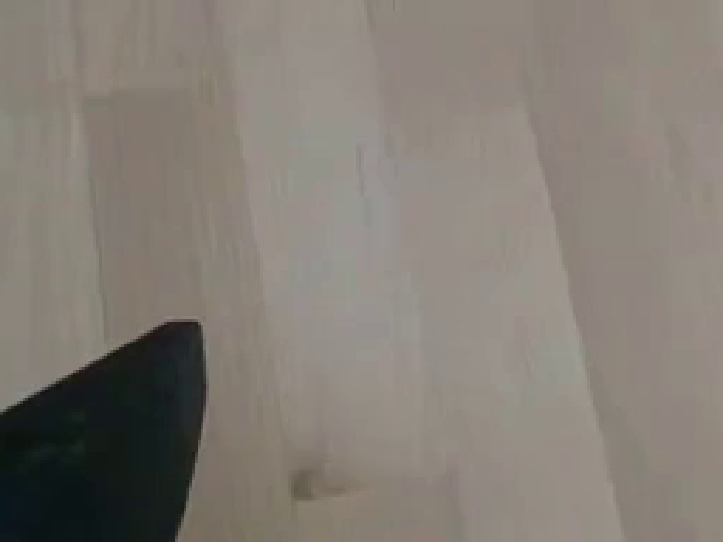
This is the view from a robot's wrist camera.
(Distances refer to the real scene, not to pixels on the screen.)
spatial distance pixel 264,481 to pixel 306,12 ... 147 millimeters
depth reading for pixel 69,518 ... 75 millimeters
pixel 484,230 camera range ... 288 millimeters
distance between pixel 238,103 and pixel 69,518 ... 225 millimeters
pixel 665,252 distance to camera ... 292 millimeters
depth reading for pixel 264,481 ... 267 millimeters
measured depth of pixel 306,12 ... 296 millimeters
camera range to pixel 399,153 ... 290 millimeters
